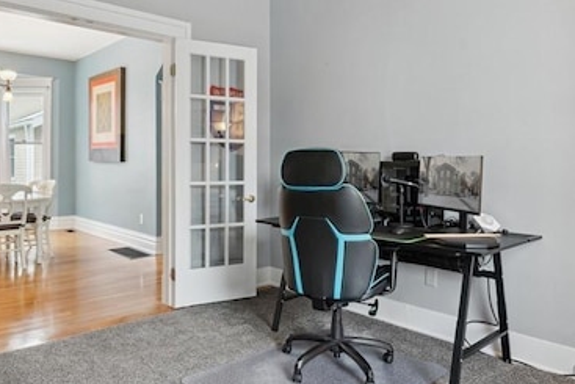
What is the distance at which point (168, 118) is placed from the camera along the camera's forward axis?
3.74m

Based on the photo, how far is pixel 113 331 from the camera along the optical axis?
323 cm

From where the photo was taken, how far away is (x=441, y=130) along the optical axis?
317 centimetres

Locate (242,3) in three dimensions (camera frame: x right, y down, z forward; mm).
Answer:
(-408, -1677, 4144)

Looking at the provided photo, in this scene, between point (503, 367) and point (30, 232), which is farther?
point (30, 232)

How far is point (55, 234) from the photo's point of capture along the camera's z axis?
723 cm

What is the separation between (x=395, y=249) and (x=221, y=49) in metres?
2.18

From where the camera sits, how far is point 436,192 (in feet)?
9.72

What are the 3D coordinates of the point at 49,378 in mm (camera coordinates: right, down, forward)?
(-1260, 976, 2554)

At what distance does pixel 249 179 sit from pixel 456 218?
171cm

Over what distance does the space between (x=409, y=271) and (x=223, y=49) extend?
224 cm

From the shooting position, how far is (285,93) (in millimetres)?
4247

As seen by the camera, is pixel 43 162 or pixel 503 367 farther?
pixel 43 162

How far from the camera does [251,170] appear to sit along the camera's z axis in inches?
160

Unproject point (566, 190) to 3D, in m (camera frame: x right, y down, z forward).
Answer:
(1.50, -0.02, 2.66)

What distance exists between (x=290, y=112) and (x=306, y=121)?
220 millimetres

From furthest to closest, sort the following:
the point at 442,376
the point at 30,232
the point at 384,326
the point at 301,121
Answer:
the point at 30,232
the point at 301,121
the point at 384,326
the point at 442,376

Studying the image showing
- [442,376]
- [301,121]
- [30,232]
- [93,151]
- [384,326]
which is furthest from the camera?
[93,151]

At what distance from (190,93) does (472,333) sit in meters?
2.59

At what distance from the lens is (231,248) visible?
4061mm

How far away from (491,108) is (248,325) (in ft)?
6.98

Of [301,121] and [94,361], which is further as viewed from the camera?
[301,121]

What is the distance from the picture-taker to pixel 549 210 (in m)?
2.73
